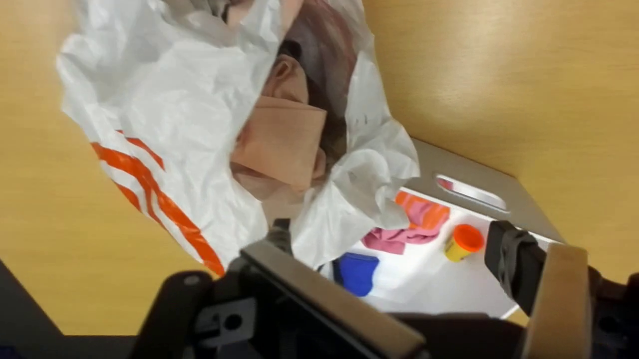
The orange-lidded yellow tub located at (464, 241) and the folded peach cloth located at (282, 139) are 35.4 cm apart.
To grasp the orange-lidded yellow tub located at (464, 241), the gripper must open about 4.8 cm.
From one end to the other, the orange-lidded yellow tub located at (464, 241) is roughly 6.8 cm.
The folded peach cloth located at (282, 139) and the orange-lidded yellow tub located at (464, 241) differ in depth, and the closer of them is the folded peach cloth.
